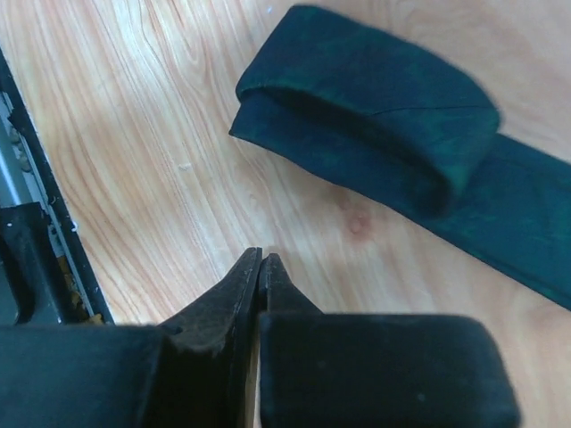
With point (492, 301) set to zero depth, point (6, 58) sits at 3 cm.
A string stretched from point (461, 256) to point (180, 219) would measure 11 cm.
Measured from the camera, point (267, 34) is 16 cm away.
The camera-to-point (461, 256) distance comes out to 15 cm.
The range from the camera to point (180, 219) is 16 cm.
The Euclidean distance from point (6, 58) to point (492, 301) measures 24 cm.
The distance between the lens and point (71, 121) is 17 cm.
